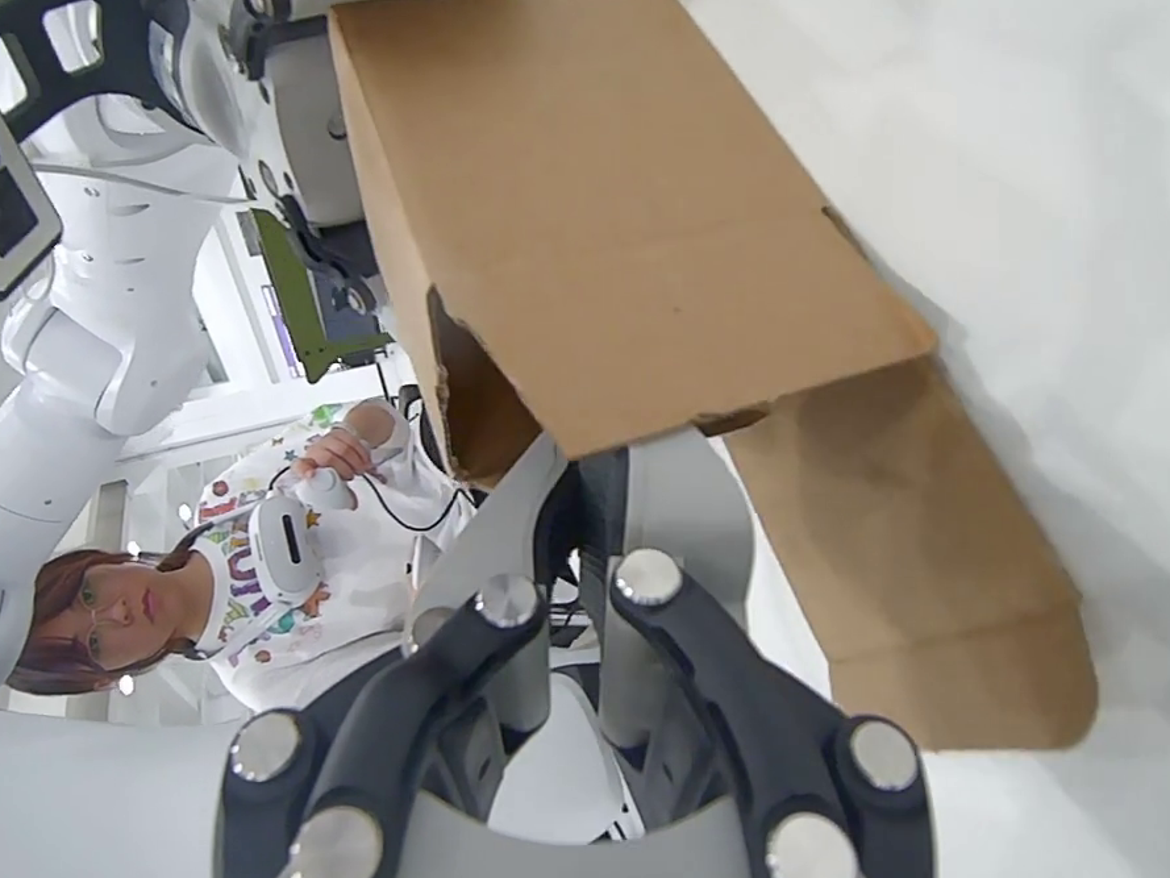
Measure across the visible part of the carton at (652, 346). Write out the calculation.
Physical size ≈ 19.6 cm
Edges: (386, 0), (960, 747)
Size in pixels = sqrt((960 - 386)^2 + (747 - 0)^2) = 942 px
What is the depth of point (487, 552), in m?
0.097
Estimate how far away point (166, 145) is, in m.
0.279
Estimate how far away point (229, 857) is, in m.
0.061
